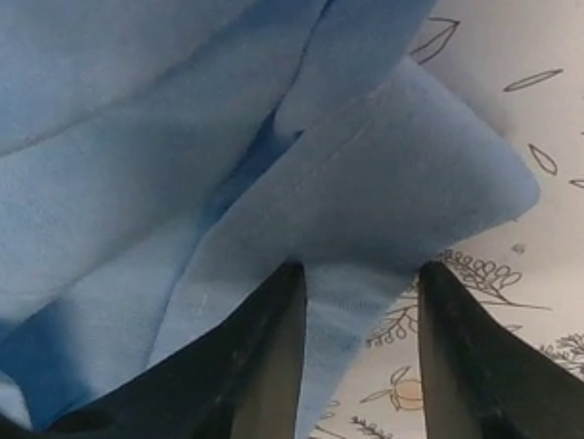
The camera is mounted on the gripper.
**i need the depth for the blue shirt at [366, 175]**
12.7 cm.

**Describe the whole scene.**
A rumpled piece of blue fabric covers much of the view, with folds running across it and one corner sticking out to the right. It lies on a pale surface printed with botanical line drawings. Two dark gripper fingers reach in from the bottom edge.

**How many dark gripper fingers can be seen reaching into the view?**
Two

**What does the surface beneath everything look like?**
It is a pale, off-white surface decorated with line drawings of leaves and plants.

**how far apart the point at [253, 83] and the blue shirt at [366, 175]**
2.6 cm.

